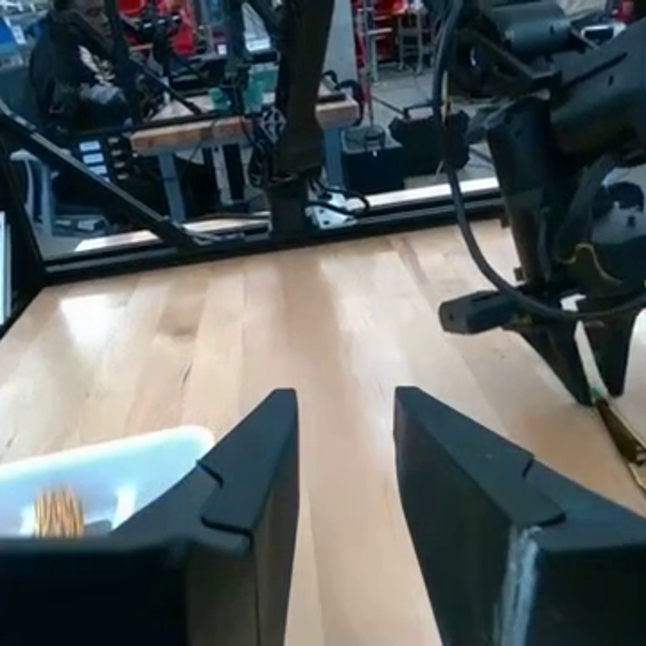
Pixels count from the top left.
[request] Determine if the end effector, advanced 11 centimetres along its pointing direction, would still be short of the knife at pixel x=643, y=456.
[reply] Yes.
[request] Calculate the tool-frame translation, excluding approach, that aligns the gripper with the knife at pixel x=643, y=456. A rough figure will do. Say it as you would aloud.
[reply] Right twenty-one centimetres / down fifteen centimetres.
